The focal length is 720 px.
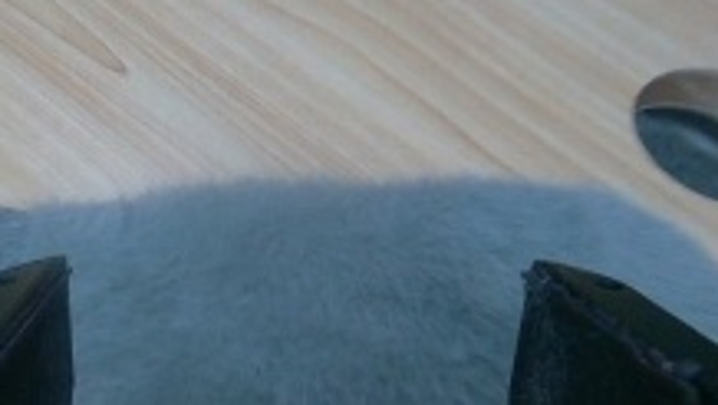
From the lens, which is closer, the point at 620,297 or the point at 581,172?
the point at 620,297

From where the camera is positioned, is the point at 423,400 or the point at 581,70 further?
the point at 581,70

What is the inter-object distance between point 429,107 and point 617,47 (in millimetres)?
67

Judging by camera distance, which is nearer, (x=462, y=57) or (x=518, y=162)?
(x=518, y=162)

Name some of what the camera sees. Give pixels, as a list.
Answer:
- fluffy glove [317,291]

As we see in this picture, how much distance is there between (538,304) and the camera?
0.102m

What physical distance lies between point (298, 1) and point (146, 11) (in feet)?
0.162

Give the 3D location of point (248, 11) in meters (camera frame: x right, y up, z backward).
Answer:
(-0.036, 0.062, -0.236)

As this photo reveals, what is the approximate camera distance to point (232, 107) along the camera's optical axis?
0.213 metres

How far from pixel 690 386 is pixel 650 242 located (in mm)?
121

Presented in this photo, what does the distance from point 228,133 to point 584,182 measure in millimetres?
100

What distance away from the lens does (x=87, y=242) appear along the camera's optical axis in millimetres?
162

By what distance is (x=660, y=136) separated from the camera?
9.08 inches

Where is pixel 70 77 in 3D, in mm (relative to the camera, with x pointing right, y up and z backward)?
(-87, 39, -210)

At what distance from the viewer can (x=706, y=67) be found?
249 mm

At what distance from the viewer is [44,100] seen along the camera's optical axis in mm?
204

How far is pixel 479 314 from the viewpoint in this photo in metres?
0.161

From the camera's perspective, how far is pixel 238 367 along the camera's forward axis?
0.145m
